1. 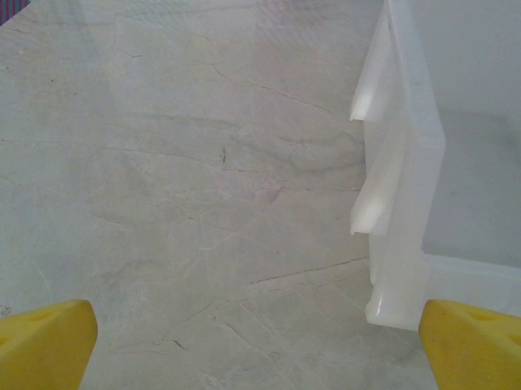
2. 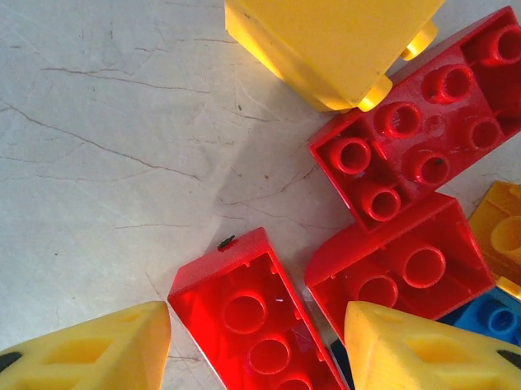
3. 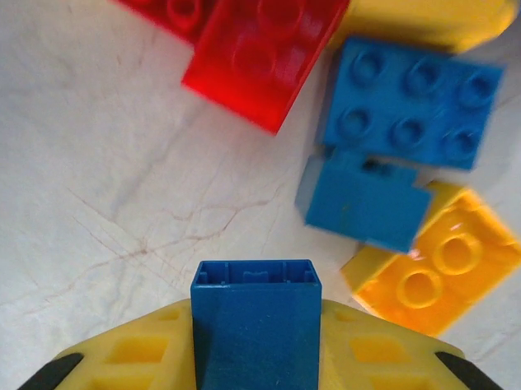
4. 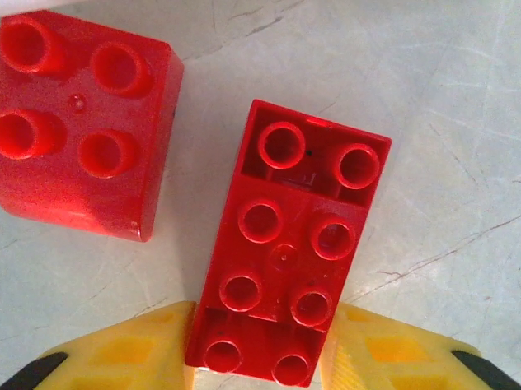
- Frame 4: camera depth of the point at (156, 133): 6.6 cm
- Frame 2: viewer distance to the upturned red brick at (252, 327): 9.3 cm
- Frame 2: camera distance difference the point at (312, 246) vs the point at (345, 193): 2.2 cm
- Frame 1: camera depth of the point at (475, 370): 7.2 cm
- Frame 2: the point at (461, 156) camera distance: 9.0 cm
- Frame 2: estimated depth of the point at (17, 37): 9.2 cm
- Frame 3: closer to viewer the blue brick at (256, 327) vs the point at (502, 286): The blue brick at (256, 327)
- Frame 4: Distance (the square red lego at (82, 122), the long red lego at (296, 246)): 5.0 cm
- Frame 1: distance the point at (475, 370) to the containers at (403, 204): 4.8 cm
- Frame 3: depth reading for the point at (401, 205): 9.0 cm
